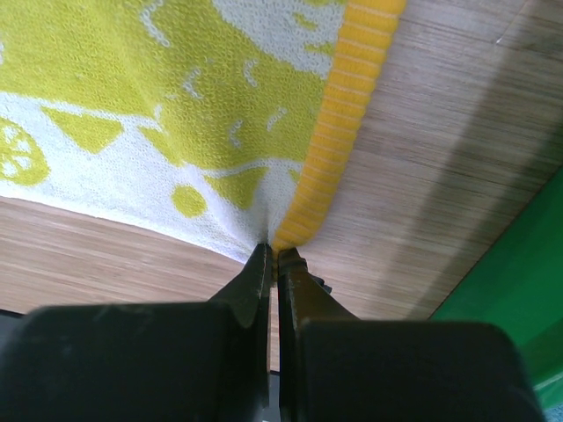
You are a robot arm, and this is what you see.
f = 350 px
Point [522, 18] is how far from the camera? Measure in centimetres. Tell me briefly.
Roughly 8.3 centimetres.
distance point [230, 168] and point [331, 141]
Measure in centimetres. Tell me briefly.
Close to 3.5 centimetres.
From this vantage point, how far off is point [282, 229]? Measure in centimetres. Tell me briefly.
Maybe 13.7 centimetres.
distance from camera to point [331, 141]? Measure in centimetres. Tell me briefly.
Roughly 10.9 centimetres from the viewpoint.
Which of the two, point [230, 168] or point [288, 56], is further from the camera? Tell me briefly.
Point [230, 168] is more distant.
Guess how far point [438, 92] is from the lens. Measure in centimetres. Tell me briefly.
9.9 centimetres from the camera.
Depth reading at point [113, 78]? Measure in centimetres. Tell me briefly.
It's roughly 10.4 centimetres from the lens.
